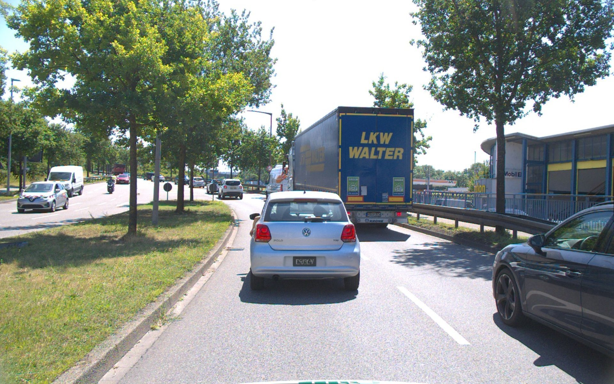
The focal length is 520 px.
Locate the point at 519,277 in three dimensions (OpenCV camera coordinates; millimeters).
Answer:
(2301, 934, 5728)

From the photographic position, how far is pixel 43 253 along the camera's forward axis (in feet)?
35.4

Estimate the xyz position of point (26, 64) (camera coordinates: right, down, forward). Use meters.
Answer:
(-6.77, -2.81, 12.22)

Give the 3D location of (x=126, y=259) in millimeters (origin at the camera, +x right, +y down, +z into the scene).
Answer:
(-3536, 1281, 9847)

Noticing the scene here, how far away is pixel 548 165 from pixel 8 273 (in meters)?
35.8

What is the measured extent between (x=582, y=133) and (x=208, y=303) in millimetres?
31575

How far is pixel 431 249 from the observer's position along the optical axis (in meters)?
13.1

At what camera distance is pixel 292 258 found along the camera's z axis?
23.8 ft

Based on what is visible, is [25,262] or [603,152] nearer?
[25,262]

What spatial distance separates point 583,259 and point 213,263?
733 centimetres

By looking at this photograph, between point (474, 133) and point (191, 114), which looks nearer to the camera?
point (191, 114)

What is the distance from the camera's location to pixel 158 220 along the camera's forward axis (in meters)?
20.5

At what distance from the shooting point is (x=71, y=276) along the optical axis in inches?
321

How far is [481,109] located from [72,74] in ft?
38.4

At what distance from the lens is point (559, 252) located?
16.6 ft

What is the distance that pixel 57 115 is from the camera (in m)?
12.9

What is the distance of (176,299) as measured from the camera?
265 inches

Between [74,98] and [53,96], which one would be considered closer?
[74,98]

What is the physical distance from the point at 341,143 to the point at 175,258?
27.9 feet

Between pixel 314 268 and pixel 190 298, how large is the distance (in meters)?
1.77

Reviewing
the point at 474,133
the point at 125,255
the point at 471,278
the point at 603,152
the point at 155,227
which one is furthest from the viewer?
the point at 603,152

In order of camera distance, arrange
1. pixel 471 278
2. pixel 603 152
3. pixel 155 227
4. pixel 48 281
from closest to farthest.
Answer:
pixel 48 281 < pixel 471 278 < pixel 155 227 < pixel 603 152

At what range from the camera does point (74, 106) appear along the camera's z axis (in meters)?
11.5
